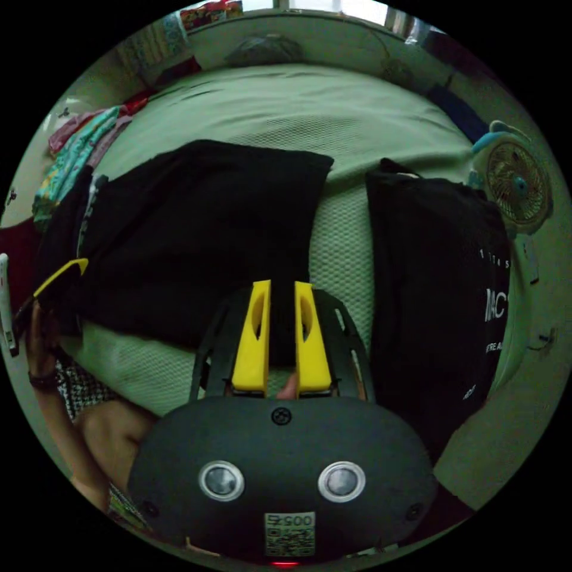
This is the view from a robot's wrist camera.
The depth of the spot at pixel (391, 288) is 17.6 cm.
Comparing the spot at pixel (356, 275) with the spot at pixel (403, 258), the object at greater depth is the spot at pixel (356, 275).
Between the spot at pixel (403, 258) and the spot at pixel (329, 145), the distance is 27.0 cm.
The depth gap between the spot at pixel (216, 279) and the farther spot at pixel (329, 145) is 4.4 cm.
